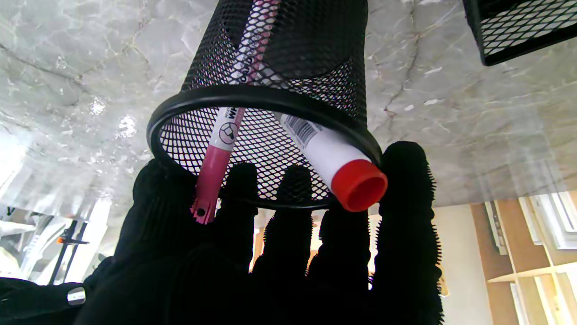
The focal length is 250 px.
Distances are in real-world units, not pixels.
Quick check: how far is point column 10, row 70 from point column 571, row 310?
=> Around 58.9 centimetres
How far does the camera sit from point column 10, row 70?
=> Around 20.2 centimetres
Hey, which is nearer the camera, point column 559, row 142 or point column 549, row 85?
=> Point column 549, row 85
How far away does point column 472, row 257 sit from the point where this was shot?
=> Around 35.4 centimetres
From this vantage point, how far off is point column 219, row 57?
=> Around 8.8 centimetres
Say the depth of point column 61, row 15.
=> Around 15.6 centimetres
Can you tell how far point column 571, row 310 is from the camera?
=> Around 27.1 centimetres
